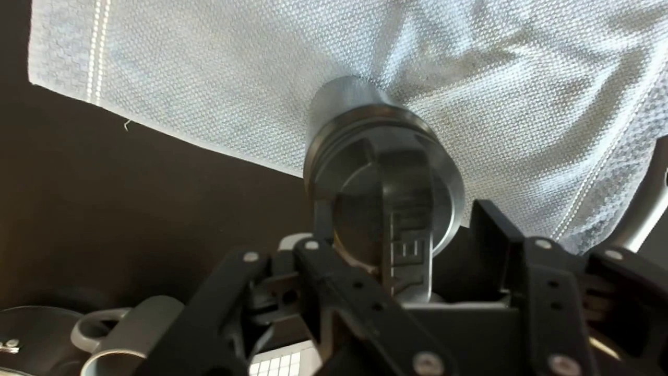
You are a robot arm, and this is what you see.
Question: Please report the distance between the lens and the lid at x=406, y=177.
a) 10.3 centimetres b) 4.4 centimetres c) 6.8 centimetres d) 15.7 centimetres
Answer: d

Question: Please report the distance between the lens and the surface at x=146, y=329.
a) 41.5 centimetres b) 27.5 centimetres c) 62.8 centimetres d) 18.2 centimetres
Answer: a

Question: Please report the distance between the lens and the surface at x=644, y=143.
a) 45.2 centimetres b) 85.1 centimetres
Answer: a

